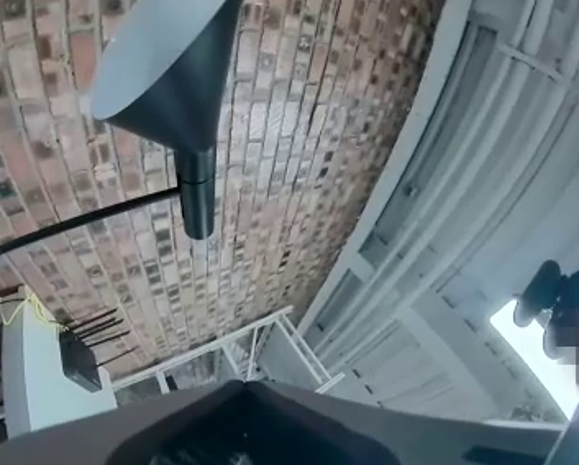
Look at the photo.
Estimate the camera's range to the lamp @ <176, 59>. 10.5 cm, roughly.
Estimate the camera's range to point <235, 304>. 140.1 cm, roughly.
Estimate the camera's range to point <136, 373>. 116.8 cm, roughly.
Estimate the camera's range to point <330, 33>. 68.0 cm, roughly.
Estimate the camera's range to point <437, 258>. 193.7 cm, roughly.
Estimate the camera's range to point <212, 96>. 15.7 cm, roughly.
